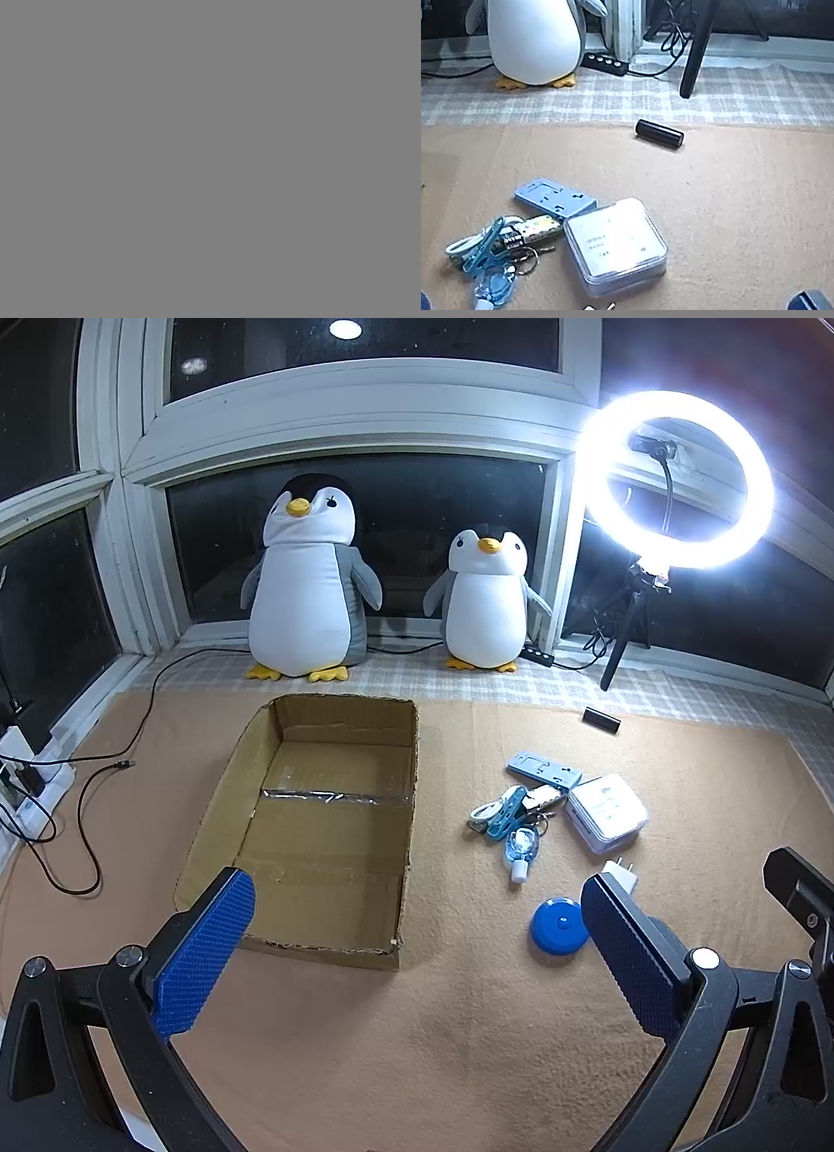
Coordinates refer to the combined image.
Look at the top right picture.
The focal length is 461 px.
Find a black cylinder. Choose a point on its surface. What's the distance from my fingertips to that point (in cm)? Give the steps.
Where the fingertips would meet: at (610, 291), depth ≈ 12.9 cm
Black cylinder: at (658, 133), depth ≈ 49.2 cm
Ahead = object depth - fingertip depth = 49.2 - 12.9 = 36.3 cm
Right of the fingertips ≈ 5.4 cm
Down from the fingertips ≈ -7.0 cm
Total distance = √(ahead² + right² + down²) = √(36.3² + 5.4² + (-7.0)²) = 37.4 cm
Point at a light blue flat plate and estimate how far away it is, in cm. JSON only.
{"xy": [555, 201], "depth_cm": 41.3}
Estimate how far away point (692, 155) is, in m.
0.479
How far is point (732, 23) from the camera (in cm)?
65.5
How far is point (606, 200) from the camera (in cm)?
43.2
